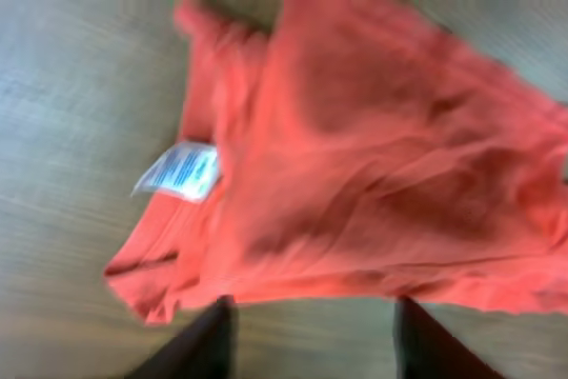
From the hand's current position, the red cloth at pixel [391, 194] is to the right.
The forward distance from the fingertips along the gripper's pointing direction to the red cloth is 9.8 cm.
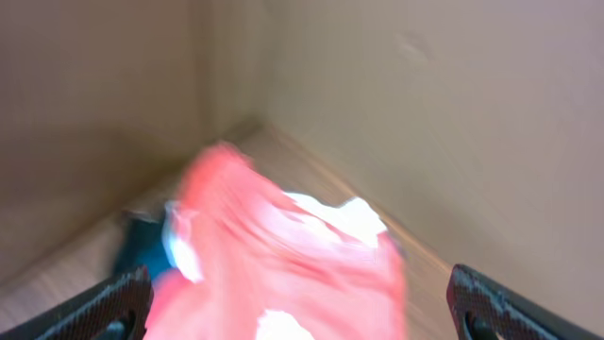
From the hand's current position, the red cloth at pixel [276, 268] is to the left.
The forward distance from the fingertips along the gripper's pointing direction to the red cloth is 22.9 cm.
